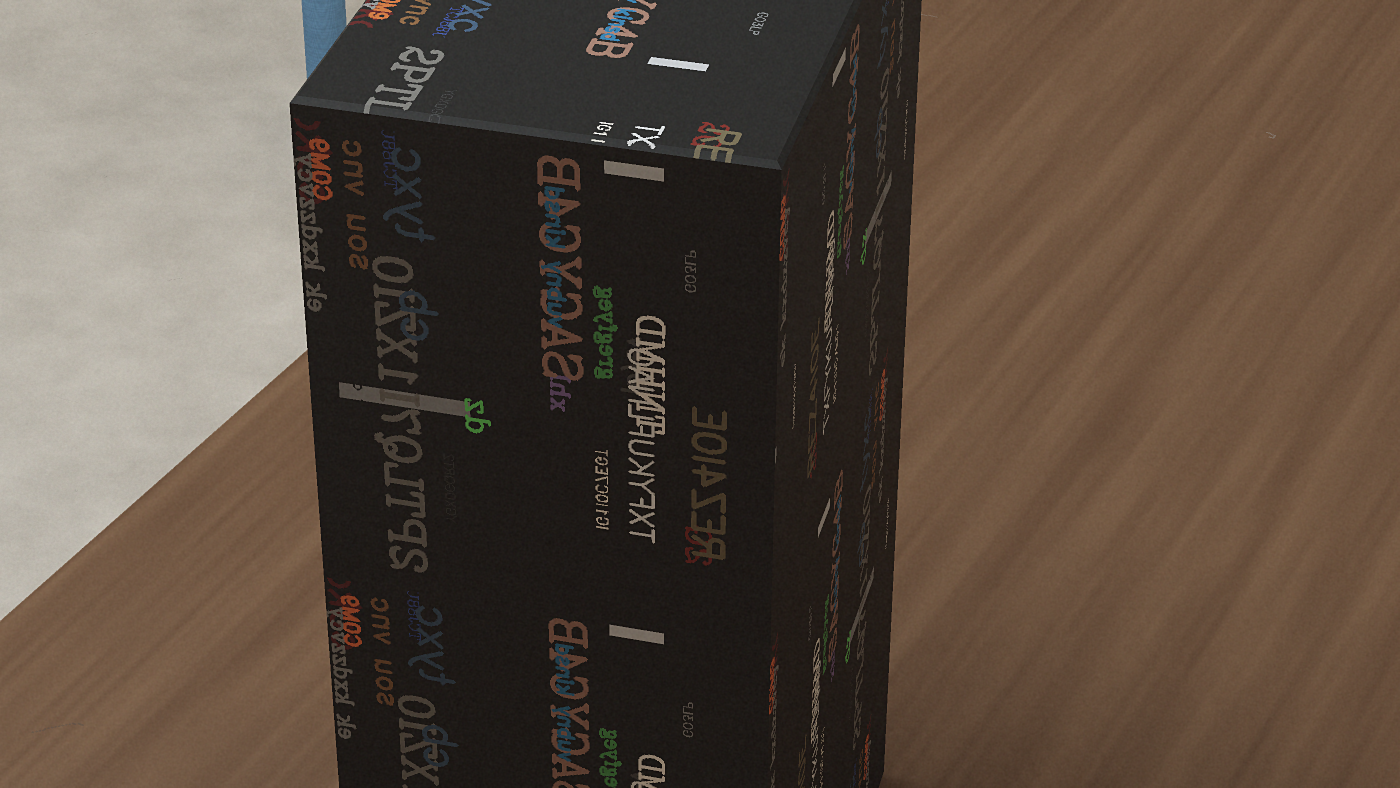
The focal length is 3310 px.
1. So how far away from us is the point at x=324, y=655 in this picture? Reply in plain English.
In camera coordinates, the point at x=324, y=655 has a depth of 61.6 cm.
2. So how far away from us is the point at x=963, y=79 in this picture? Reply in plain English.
In camera coordinates, the point at x=963, y=79 has a depth of 80.1 cm.
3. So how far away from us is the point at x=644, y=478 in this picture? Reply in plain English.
In camera coordinates, the point at x=644, y=478 has a depth of 44.6 cm.
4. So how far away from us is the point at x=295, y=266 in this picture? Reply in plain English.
In camera coordinates, the point at x=295, y=266 has a depth of 204.0 cm.
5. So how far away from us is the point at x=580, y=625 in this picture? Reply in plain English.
In camera coordinates, the point at x=580, y=625 has a depth of 46.3 cm.
